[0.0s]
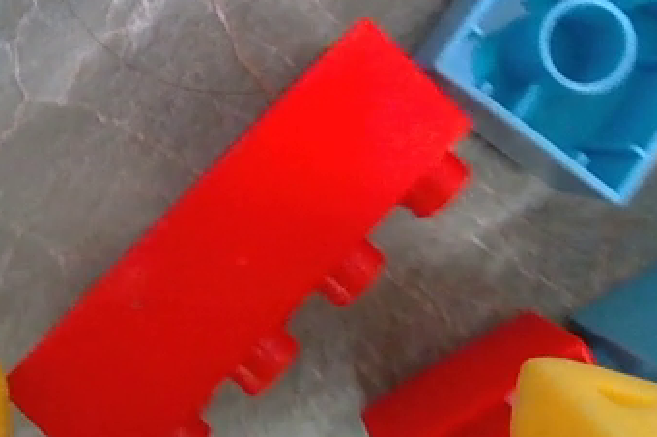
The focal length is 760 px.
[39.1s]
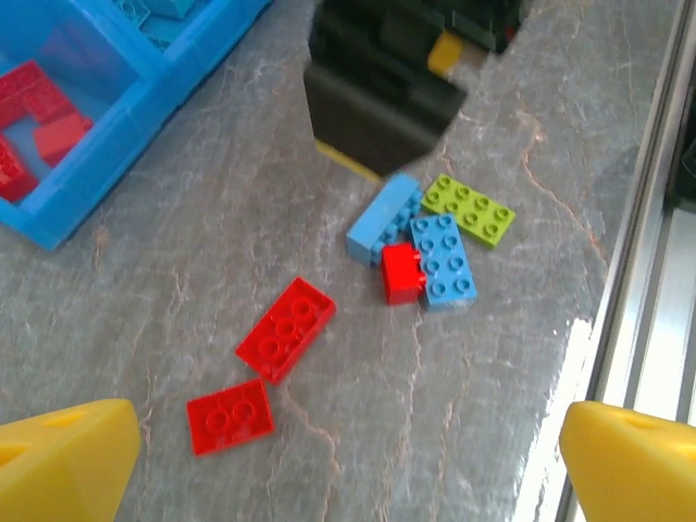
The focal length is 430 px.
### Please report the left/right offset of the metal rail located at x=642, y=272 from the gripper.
20 cm right

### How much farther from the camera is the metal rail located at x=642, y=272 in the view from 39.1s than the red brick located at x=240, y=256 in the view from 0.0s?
20 cm

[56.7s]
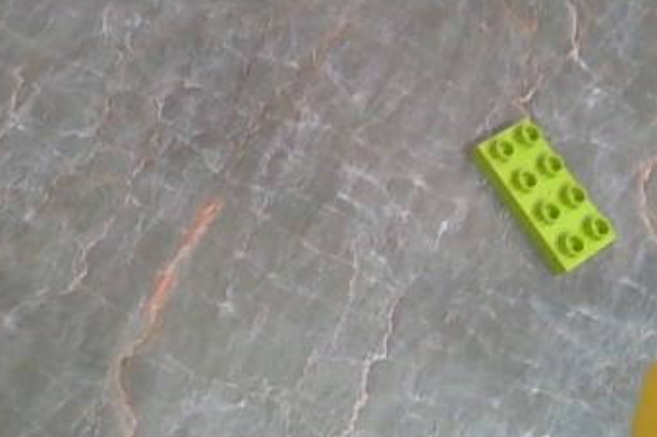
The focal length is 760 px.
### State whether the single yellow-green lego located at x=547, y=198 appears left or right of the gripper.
right

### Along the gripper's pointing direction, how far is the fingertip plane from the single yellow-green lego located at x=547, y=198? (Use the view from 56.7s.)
21 cm

